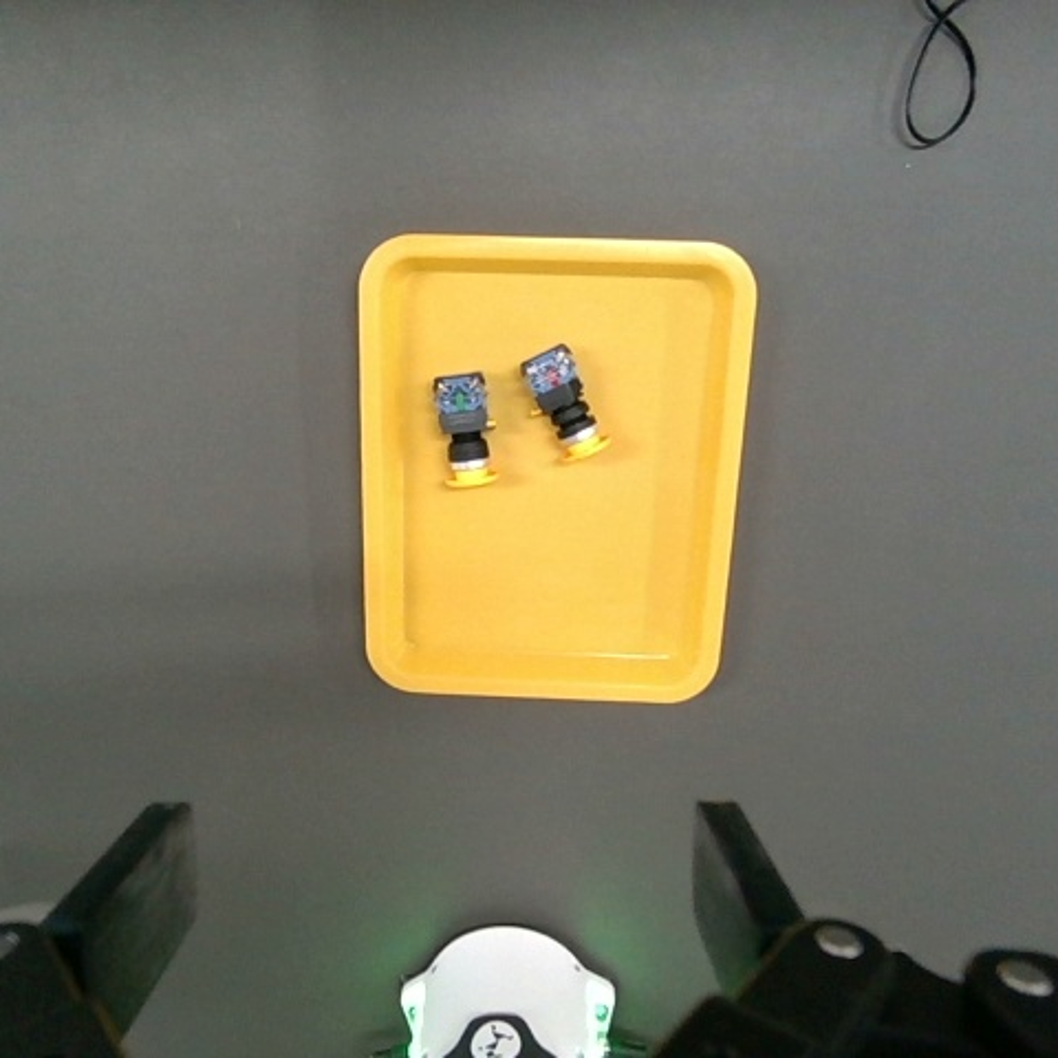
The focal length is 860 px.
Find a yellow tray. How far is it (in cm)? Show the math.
Location: (545, 594)
Edge pixels: (542, 697), (559, 239)
Size in pixels = √((559 − 542)² + (697 − 239)²) = 458 px
Real size ≈ 33.6 cm
Distance from the camera = focal length × real size / size in pixels = 860 × 33.6 / 458 = 63.1 cm
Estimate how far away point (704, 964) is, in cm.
75.2
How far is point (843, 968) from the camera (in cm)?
9.9
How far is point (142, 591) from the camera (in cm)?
68.0
